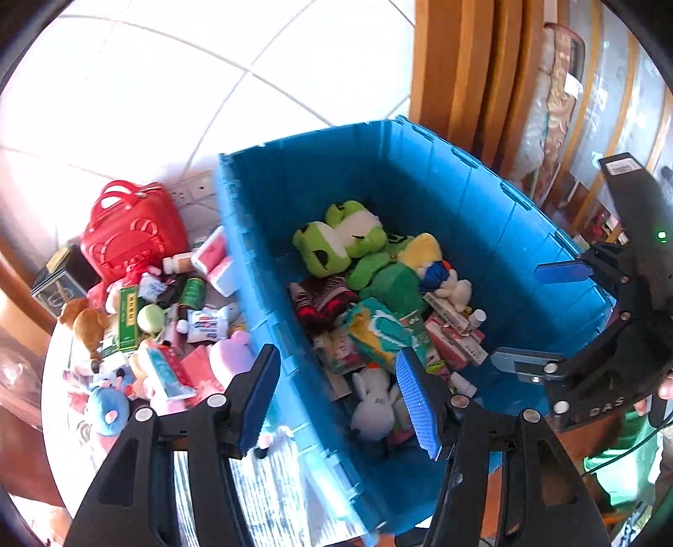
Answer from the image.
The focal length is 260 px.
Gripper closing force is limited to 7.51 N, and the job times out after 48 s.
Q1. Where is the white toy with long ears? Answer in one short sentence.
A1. It is inside the blue bin.

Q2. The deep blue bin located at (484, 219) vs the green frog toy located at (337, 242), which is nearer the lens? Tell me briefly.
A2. Should be the deep blue bin.

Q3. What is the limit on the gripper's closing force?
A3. 7.51 N

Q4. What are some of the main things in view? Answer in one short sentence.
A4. There is a blue bin, plush toys, a red bag, small boxes and bottles, and black gripper parts.

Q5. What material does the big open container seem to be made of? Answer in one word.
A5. Plastic

